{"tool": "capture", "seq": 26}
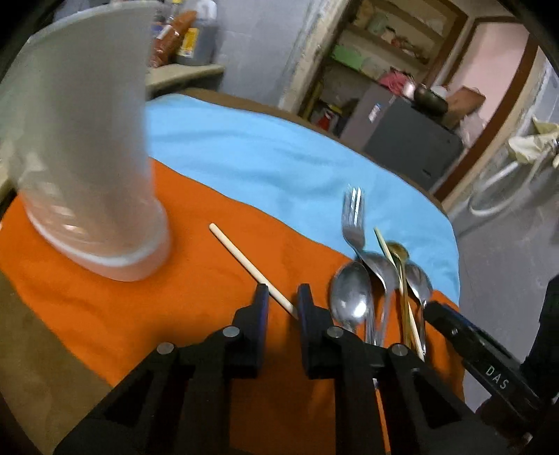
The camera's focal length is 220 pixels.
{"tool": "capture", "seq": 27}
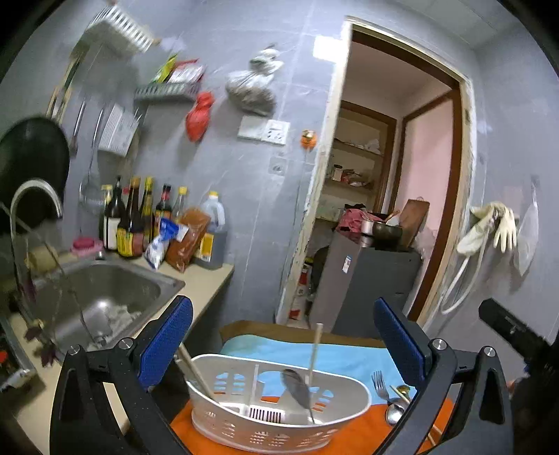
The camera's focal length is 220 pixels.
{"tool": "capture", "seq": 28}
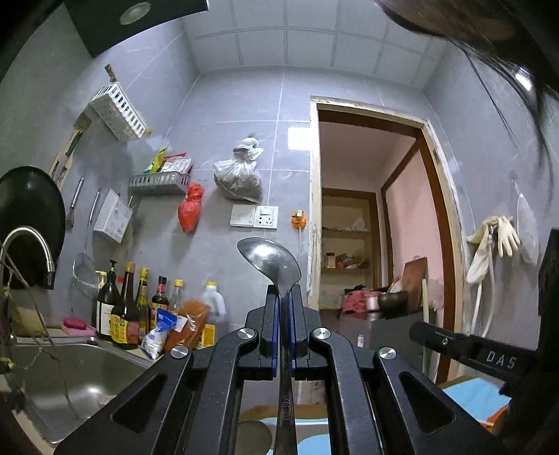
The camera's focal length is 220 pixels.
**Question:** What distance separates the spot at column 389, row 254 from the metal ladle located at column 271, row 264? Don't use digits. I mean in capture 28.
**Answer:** two hundred four centimetres

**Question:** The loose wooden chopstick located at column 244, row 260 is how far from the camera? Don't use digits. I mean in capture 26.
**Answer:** thirteen centimetres

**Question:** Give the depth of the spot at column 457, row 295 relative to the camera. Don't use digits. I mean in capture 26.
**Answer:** twenty-one centimetres

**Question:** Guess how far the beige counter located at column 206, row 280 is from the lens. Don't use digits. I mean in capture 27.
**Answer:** sixty-two centimetres

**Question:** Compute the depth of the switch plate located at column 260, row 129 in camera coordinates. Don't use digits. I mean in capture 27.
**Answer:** sixty-nine centimetres

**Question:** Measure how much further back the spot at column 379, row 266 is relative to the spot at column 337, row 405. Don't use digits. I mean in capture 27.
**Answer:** ninety-six centimetres

